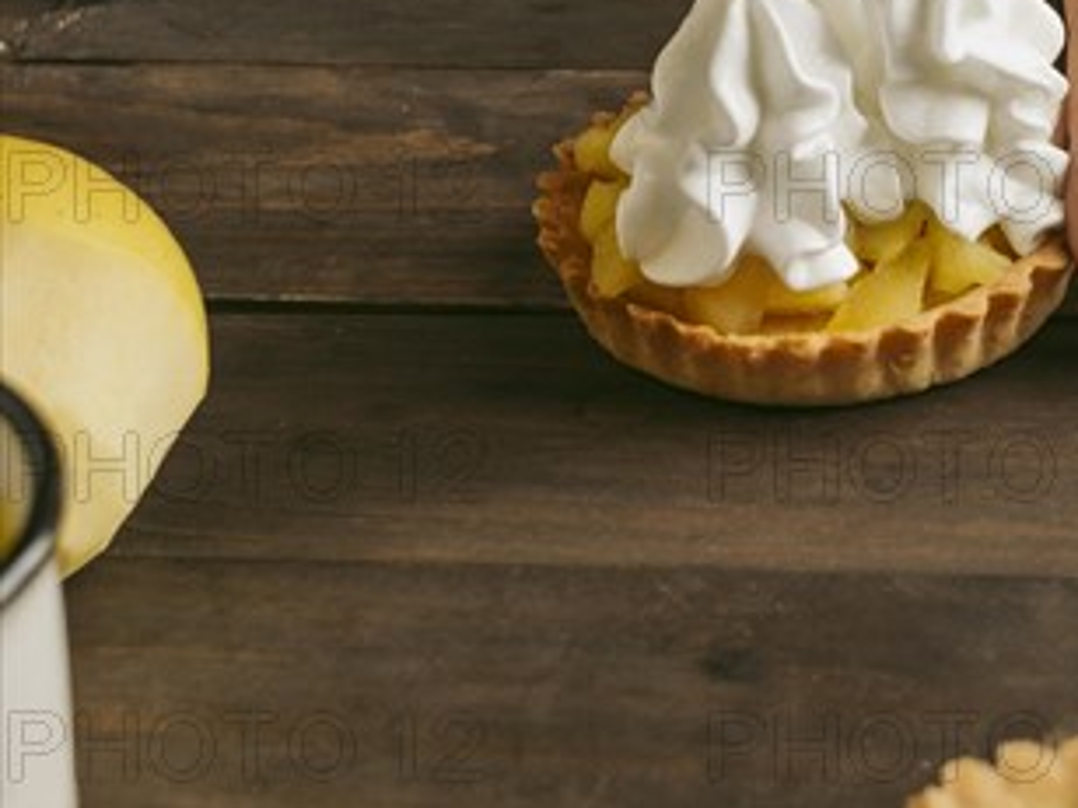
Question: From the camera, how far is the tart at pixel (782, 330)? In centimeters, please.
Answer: about 87.5 cm

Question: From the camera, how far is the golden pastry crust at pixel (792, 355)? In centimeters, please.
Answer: about 86.1 cm

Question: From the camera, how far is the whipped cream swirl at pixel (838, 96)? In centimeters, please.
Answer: about 88.8 cm

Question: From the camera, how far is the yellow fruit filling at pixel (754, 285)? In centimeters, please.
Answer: about 87.9 cm

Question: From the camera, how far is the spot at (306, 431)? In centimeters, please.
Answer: about 86.3 cm

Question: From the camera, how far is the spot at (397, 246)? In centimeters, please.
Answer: about 91.1 cm

